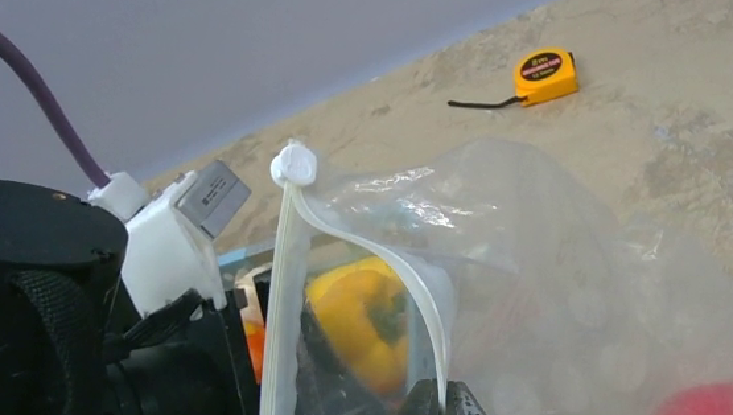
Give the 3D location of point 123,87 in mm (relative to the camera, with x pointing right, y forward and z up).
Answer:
(-287, 747, 141)

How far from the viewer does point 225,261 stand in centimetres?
47.1

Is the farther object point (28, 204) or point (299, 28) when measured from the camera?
point (299, 28)

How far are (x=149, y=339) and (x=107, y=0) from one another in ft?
1.723

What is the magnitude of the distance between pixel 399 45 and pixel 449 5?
0.244 ft

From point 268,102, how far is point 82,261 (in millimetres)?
601

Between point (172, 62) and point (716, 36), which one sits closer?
point (716, 36)

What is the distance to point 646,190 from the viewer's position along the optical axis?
0.408 metres

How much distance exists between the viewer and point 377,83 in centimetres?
69.0

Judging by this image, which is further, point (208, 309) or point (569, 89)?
point (569, 89)

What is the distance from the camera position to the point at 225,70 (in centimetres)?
72.7

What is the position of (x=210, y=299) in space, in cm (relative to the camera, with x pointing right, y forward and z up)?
(-6.8, 26.2, -4.1)

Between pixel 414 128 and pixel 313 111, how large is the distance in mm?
166

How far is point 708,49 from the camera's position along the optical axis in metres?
0.468

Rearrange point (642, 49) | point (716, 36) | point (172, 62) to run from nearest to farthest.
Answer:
point (716, 36), point (642, 49), point (172, 62)

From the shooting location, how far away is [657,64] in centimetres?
48.8

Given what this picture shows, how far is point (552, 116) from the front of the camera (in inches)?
20.08

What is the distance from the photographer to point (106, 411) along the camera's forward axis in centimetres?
21.5

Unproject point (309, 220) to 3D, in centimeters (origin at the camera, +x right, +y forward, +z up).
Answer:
(-1.8, 19.6, -0.4)

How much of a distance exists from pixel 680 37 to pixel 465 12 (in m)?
0.249

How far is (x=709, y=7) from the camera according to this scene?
500mm

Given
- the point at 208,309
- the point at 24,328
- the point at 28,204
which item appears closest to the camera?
the point at 24,328

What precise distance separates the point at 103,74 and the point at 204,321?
0.567 meters
